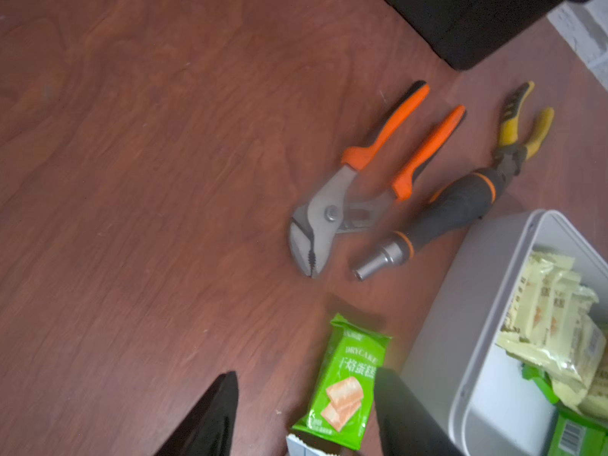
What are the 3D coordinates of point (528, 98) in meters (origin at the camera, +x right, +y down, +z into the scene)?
(0.261, -0.141, 0.292)

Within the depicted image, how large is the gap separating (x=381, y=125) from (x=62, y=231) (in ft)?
0.724

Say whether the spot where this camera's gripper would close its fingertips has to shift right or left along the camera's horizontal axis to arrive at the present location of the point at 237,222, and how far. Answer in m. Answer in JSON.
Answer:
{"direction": "left", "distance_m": 0.048}

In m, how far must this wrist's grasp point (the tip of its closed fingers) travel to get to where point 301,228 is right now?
0.101

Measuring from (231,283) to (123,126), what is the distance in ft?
0.378

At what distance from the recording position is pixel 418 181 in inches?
9.00

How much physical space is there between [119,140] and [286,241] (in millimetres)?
121

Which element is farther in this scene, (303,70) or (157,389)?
(303,70)

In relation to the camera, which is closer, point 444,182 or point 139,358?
point 139,358

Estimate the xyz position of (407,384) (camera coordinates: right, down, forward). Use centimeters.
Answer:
(7.8, 11.0, 18.7)

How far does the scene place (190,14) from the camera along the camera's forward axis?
0.186 metres

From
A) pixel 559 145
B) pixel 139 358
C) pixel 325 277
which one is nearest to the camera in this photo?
pixel 139 358

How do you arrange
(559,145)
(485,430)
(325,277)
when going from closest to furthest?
1. (325,277)
2. (485,430)
3. (559,145)

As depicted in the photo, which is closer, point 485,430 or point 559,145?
point 485,430

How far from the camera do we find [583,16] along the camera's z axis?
0.324 m

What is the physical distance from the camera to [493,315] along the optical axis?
0.166m

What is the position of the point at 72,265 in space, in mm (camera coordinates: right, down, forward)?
(-132, 20, 148)

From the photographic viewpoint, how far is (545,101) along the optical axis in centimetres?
30.2

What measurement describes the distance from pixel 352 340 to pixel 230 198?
124mm

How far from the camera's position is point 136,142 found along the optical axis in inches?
6.51

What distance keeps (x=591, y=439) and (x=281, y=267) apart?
0.984ft

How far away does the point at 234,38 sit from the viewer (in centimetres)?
19.4

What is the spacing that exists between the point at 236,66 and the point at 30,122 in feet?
0.415

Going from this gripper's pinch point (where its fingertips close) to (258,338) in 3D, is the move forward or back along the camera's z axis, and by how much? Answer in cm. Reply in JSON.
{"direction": "forward", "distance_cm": 7.8}

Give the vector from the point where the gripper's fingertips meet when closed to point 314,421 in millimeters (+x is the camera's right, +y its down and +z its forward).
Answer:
(5, 65, 68)

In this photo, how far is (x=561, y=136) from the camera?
304 mm

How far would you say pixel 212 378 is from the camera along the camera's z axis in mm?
162
